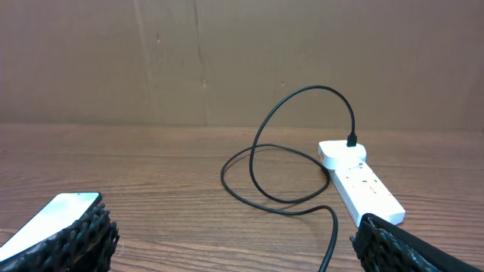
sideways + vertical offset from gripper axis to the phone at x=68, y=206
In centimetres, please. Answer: 26.4 cm to the left and 18.3 cm down
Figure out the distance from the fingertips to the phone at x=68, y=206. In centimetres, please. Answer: 38.8 cm
